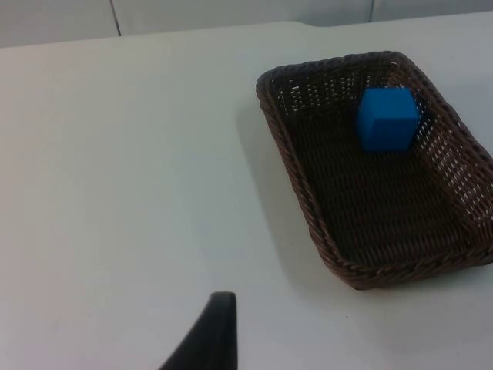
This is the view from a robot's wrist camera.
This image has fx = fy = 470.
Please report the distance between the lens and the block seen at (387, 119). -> about 49.9 cm
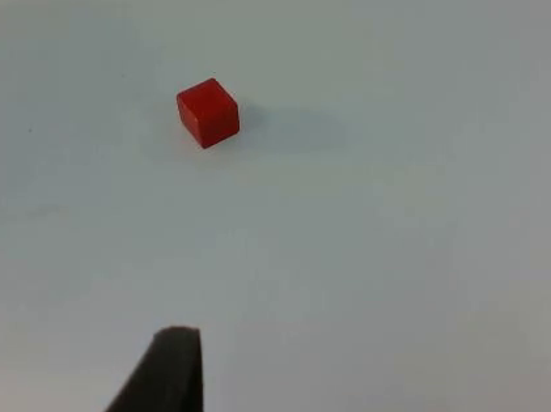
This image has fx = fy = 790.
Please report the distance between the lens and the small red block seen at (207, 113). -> about 49.9 cm
